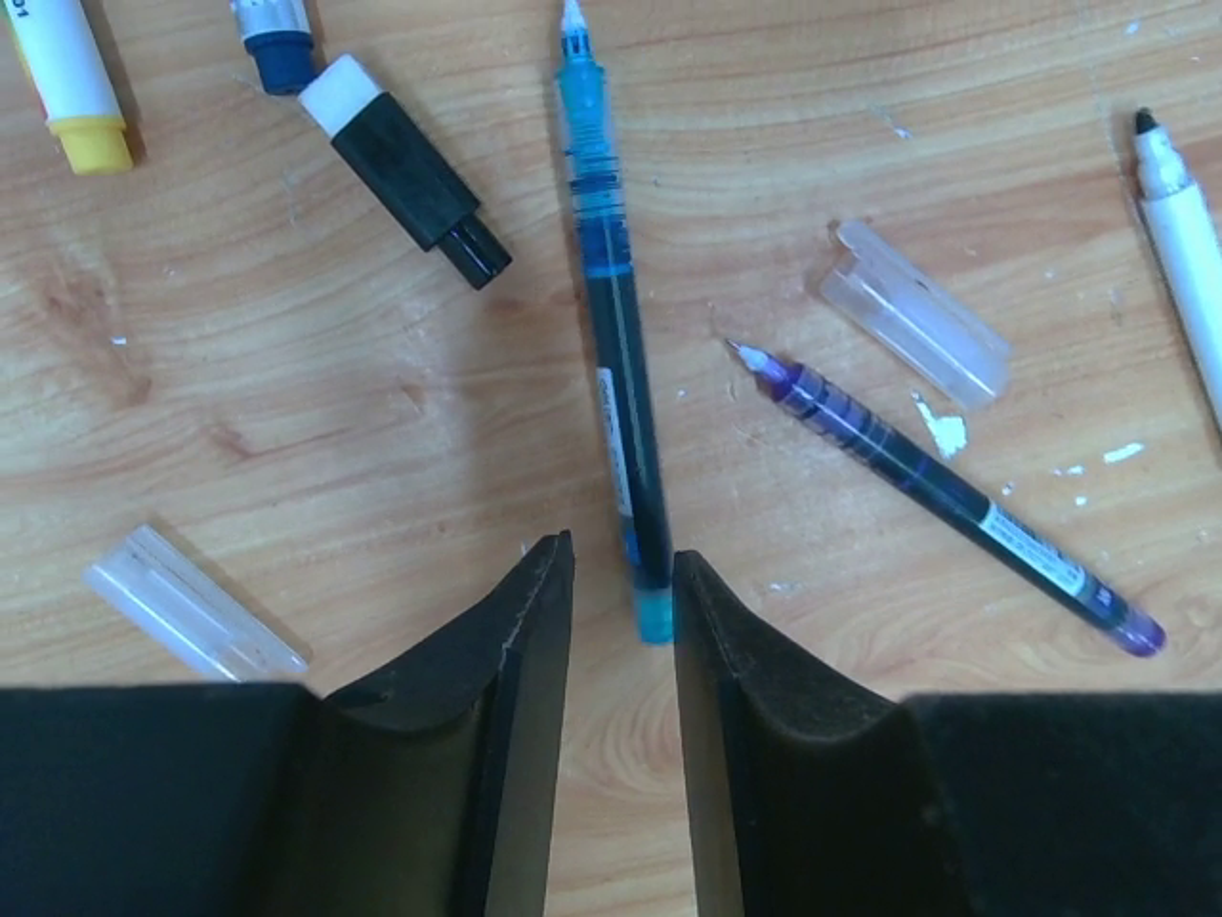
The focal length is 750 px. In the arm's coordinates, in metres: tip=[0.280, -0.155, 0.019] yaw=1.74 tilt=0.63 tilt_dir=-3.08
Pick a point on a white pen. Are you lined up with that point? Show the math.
White pen: at (1177, 220)
Where the gripper would land, going straight down: (617, 551)
Gap right in the picture: about 0.104 m
Gap up in the picture: about 0.067 m
Picture right, in the arm's axes = (cos(yaw), sin(yaw)) = (cos(1.74), sin(1.74)) = (-0.168, 0.986)
Picture up, in the arm's axes = (-sin(yaw), cos(yaw)) = (-0.986, -0.168)
Move = gap right * picture right + gap up * picture up = 0.104 * (-0.168, 0.986) + 0.067 * (-0.986, -0.168) = (-0.084, 0.091) m
Target = tip + move = (0.280, -0.155) + (-0.084, 0.091) = (0.196, -0.064) m
Distance to move = sqrt((-0.084)^2 + 0.091^2) = 0.124 m
Lined up (within 0.02 m)? 0.124 >= 0.02, so no
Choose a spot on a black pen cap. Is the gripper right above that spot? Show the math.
Black pen cap: at (379, 142)
Where the gripper would land, going straight down: (617, 551)
Gap right in the picture: about -0.041 m
Gap up in the picture: about 0.075 m
Picture right, in the arm's axes = (cos(yaw), sin(yaw)) = (cos(1.74), sin(1.74)) = (-0.168, 0.986)
Picture up, in the arm's axes = (-sin(yaw), cos(yaw)) = (-0.986, -0.168)
Move = gap right * picture right + gap up * picture up = -0.041 * (-0.168, 0.986) + 0.075 * (-0.986, -0.168) = (-0.067, -0.053) m
Target = tip + move = (0.280, -0.155) + (-0.067, -0.053) = (0.213, -0.208) m
Distance to move = sqrt((-0.067)^2 + (-0.053)^2) = 0.085 m
Lined up (within 0.02 m)? 0.085 >= 0.02, so no
